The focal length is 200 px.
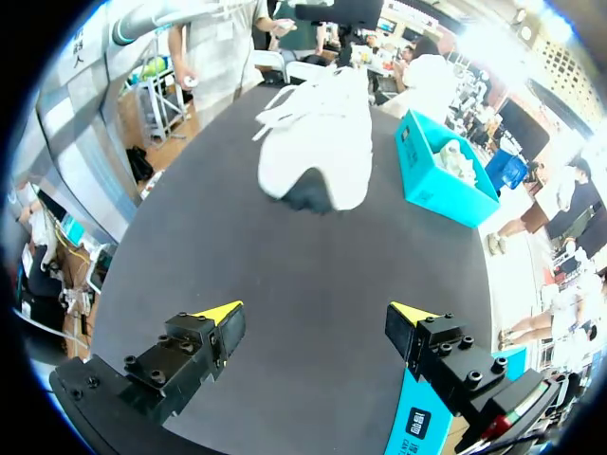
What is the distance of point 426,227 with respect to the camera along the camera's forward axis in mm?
472

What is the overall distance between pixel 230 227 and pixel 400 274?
0.357 metres

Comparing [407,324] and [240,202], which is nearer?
[407,324]

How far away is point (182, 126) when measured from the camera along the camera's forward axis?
1.566 m

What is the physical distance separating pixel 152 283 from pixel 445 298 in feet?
2.039

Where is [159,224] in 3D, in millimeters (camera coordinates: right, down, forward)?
(-336, -19, 330)

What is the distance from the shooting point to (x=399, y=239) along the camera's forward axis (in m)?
0.432

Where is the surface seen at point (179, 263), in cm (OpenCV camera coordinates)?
(-25.5, 5.7, 30.6)

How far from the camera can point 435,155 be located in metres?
0.638

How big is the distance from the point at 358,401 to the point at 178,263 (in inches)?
16.09

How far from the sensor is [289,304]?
319 millimetres

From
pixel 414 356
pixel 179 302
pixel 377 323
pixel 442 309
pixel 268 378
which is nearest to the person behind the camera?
pixel 414 356

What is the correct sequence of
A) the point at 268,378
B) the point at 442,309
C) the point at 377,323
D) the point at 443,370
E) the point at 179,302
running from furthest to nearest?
the point at 442,309 > the point at 377,323 > the point at 179,302 > the point at 268,378 > the point at 443,370

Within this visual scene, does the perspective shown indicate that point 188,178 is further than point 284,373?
Yes

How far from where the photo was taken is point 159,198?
358 mm

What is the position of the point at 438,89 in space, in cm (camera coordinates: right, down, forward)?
(79.1, -93.4, 86.2)

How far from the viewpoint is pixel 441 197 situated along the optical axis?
0.454 metres

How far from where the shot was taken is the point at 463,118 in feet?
10.008

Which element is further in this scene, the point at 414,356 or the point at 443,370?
the point at 414,356

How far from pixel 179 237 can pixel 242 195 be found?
0.161 metres

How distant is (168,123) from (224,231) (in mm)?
2016

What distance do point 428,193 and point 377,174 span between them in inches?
5.96

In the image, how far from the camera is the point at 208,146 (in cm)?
46.3
